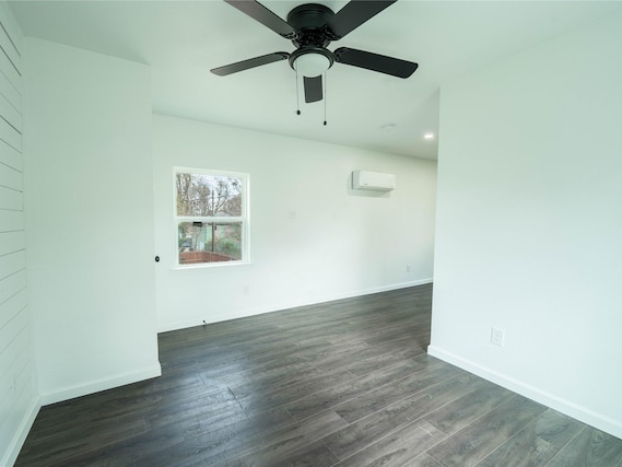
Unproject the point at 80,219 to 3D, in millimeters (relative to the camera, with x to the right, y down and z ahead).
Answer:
(-1669, -104, 2066)

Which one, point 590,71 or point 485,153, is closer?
point 590,71

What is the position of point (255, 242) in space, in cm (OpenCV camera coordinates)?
(-75, 11, 384)

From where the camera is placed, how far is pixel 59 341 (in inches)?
79.9

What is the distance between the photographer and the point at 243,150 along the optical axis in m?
3.71

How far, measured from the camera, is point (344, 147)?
4.58 m

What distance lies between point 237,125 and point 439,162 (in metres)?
2.39

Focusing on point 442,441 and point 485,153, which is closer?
point 442,441

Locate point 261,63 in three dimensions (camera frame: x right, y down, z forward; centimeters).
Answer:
(-30, -105, 177)

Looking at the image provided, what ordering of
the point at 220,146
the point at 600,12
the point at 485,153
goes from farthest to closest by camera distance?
1. the point at 220,146
2. the point at 485,153
3. the point at 600,12

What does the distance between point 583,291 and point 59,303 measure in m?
3.53

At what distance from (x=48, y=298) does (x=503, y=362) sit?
11.1 feet

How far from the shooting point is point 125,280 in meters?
2.23

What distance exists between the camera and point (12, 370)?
5.28 feet

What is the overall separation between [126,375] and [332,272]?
117 inches

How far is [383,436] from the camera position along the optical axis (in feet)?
5.69

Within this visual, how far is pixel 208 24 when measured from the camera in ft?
5.81

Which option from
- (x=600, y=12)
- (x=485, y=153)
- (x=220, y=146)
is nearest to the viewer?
(x=600, y=12)

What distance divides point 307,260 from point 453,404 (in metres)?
2.62

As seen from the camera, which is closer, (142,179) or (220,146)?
(142,179)

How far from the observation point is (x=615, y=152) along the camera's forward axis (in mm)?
1709

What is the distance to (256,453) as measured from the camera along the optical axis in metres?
1.60

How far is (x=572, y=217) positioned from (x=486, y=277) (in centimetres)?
70
